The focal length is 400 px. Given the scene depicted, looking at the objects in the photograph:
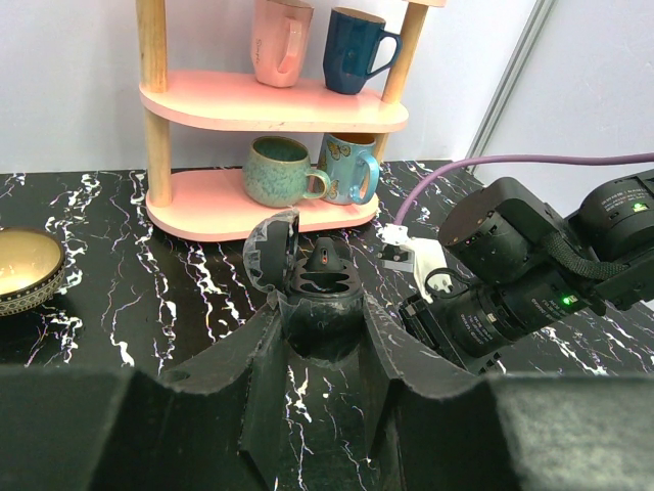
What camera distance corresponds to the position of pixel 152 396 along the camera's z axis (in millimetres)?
32

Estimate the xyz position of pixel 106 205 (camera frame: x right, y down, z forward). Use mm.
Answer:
(-338, -67, 602)

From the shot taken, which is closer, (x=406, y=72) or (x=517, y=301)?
(x=517, y=301)

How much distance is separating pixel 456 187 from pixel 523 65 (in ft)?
1.043

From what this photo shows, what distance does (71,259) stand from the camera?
50.3 cm

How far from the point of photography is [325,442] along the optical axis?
38.9 centimetres

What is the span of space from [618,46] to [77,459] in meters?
0.984

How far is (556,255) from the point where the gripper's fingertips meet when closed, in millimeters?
205

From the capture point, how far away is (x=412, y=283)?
1.993 feet

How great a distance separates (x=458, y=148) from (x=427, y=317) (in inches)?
31.74

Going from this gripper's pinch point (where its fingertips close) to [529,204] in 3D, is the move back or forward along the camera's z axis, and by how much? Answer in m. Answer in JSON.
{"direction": "forward", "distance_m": 0.121}

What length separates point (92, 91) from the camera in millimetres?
591

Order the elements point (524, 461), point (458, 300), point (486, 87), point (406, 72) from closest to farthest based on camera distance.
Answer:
point (524, 461)
point (458, 300)
point (406, 72)
point (486, 87)

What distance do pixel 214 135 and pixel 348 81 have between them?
26.0 cm

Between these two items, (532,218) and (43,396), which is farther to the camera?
(532,218)

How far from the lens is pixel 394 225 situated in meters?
0.385

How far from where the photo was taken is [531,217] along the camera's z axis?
272 millimetres

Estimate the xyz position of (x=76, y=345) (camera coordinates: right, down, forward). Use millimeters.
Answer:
(-264, 101, 413)

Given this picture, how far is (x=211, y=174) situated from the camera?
67.5cm

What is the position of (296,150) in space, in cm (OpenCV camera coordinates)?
(-5.0, -15.6, 63.5)

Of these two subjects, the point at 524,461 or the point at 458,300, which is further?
the point at 458,300

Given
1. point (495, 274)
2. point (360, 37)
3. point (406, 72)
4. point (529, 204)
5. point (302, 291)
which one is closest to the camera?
point (302, 291)

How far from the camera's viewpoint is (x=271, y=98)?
1.801 feet

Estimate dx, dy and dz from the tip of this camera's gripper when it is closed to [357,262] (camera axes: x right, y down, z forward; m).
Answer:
(0.046, 0.001, 0.472)

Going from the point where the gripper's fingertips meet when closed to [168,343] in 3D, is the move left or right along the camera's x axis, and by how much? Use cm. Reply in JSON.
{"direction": "left", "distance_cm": 17.6}

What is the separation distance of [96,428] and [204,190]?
0.637 meters

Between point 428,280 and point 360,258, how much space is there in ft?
0.883
